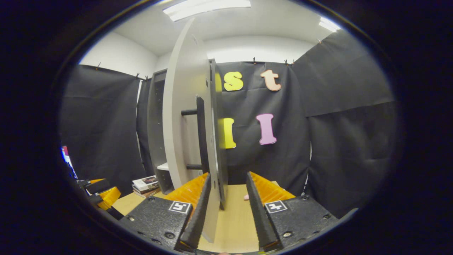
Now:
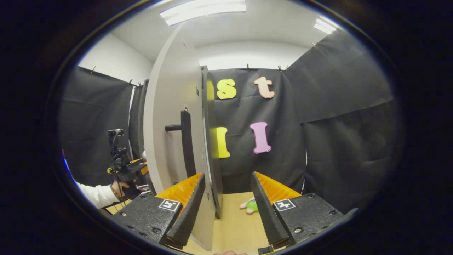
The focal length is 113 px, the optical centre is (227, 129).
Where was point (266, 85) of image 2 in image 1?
[272, 78]
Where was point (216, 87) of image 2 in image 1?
[223, 79]
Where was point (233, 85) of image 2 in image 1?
[240, 78]
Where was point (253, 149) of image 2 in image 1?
[258, 140]
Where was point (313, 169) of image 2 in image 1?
[317, 163]
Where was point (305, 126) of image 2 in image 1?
[311, 120]
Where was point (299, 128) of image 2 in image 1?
[305, 121]
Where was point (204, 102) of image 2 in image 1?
[213, 93]
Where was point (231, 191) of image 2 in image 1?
[236, 182]
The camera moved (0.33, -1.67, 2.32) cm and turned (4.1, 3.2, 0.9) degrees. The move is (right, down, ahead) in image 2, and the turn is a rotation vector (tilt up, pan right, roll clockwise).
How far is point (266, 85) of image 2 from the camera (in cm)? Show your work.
Match in image 1: (272, 78)
Lens distortion: too large to triangulate
Estimated depth ≈ 101.5 cm
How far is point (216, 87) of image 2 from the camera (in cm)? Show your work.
Match in image 1: (223, 79)
Lens distortion: too large to triangulate
Estimated depth ≈ 111.6 cm
